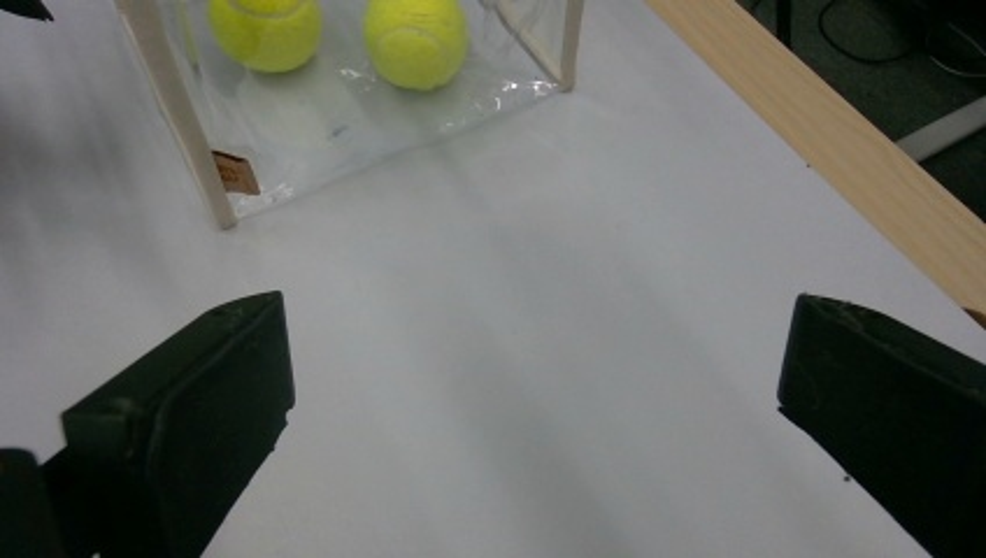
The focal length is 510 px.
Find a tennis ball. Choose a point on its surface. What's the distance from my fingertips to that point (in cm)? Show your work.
Where the fingertips would meet: at (532, 308), depth ≈ 11.2 cm
Tennis ball: at (415, 29), depth ≈ 30.9 cm
Ahead = object depth - fingertip depth = 30.9 - 11.2 = 19.7 cm
Right of the fingertips ≈ -5.6 cm
Down from the fingertips ≈ -16.0 cm
Straight-line distance = sqrt(ahead^2 + right^2 + down^2) = sqrt(19.7^2 + (-5.6)^2 + (-16.0)^2) = 26.0 cm
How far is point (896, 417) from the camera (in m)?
0.069
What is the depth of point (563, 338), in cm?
27.8
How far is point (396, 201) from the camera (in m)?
0.309
